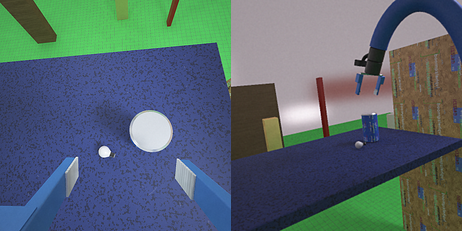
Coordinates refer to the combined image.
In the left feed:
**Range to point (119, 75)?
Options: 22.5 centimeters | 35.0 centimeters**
35.0 centimeters

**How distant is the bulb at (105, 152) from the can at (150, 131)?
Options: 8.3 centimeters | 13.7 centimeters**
13.7 centimeters

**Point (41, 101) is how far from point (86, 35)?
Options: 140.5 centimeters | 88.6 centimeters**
140.5 centimeters

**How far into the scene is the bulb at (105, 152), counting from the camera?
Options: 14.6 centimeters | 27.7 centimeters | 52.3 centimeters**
27.7 centimeters

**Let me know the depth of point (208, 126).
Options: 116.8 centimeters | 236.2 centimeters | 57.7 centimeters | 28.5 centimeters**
28.5 centimeters

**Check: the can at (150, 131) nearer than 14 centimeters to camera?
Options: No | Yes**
No

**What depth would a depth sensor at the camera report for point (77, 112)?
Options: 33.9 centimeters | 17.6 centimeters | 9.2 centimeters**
33.9 centimeters

